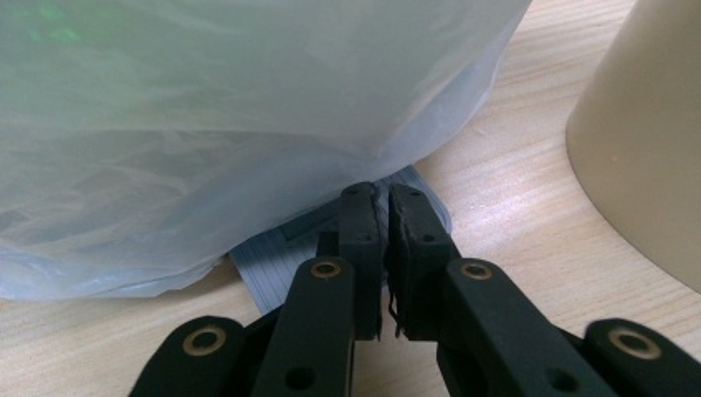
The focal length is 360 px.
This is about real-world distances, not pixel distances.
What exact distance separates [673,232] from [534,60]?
11.6cm

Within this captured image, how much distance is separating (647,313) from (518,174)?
0.202 feet

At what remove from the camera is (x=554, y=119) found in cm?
16.3

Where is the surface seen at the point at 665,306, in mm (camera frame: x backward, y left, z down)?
(-111, -98, 34)

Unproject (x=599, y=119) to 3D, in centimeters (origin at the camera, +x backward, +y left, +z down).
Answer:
(-12.5, -8.7, -2.8)

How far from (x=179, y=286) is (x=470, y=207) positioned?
0.341 feet

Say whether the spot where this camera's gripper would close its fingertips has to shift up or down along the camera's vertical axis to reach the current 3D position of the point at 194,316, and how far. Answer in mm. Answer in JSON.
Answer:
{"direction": "down", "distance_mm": 30}

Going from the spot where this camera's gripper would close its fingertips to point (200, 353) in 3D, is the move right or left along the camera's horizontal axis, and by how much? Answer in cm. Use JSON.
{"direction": "left", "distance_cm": 3.2}

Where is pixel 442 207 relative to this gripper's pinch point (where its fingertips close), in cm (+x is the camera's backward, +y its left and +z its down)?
(-1.0, -2.2, -0.4)

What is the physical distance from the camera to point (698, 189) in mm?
101

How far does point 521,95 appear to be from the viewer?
0.571ft

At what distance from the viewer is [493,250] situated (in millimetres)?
124

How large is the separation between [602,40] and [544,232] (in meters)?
0.145

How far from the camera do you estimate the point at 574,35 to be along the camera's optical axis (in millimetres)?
205

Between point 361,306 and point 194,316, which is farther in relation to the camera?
point 194,316

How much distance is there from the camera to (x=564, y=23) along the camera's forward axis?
0.700 feet

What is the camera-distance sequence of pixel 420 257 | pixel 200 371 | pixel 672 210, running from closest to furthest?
pixel 200 371
pixel 420 257
pixel 672 210

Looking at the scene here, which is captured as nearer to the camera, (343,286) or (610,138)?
(343,286)

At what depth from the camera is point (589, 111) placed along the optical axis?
13.3 cm

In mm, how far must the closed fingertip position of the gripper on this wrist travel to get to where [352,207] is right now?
27

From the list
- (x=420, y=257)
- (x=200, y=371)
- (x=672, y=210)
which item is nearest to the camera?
(x=200, y=371)

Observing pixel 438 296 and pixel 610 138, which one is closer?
pixel 438 296

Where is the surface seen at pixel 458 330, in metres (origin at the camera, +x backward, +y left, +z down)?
(-0.065, -0.020, 0.024)

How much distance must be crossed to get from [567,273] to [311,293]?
0.098 metres

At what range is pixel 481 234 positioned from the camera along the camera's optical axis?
0.128m

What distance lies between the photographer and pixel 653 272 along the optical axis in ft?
0.386

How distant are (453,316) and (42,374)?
0.398 feet
